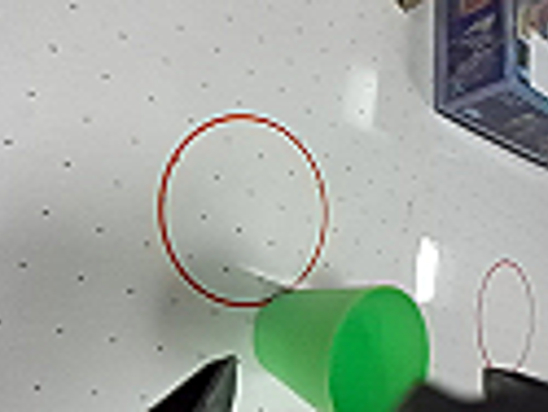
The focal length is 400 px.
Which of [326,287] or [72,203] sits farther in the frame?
[326,287]

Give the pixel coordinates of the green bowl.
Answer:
[352,348]

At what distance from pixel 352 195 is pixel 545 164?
0.345m

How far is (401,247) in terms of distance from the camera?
34.0 cm

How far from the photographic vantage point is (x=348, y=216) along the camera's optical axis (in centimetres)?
30.8

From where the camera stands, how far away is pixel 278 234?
0.270 meters

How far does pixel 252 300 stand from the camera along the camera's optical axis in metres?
0.256

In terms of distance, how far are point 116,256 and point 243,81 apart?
136 mm

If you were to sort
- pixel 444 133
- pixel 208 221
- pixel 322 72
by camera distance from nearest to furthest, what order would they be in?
pixel 208 221 < pixel 322 72 < pixel 444 133

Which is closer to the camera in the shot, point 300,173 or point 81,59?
point 81,59

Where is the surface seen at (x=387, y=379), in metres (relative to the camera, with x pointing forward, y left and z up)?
(0.235, -0.068, -0.104)

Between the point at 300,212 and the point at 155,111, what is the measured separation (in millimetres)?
116

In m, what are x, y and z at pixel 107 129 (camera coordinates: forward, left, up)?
(0.216, 0.088, 0.041)

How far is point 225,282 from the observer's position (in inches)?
9.70

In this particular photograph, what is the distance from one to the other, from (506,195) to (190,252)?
0.379m

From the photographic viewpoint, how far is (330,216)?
0.975 feet

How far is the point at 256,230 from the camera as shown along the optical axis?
26.1 centimetres

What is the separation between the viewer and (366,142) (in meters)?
0.324
